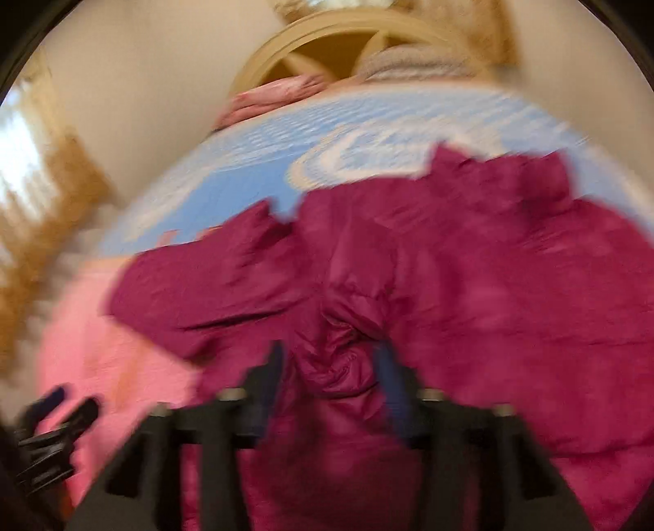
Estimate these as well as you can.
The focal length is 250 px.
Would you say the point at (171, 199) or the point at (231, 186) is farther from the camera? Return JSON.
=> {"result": "point at (171, 199)"}
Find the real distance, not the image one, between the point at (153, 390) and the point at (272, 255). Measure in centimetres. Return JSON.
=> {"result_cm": 16.9}
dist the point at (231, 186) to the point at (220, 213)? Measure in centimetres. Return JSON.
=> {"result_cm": 9.5}
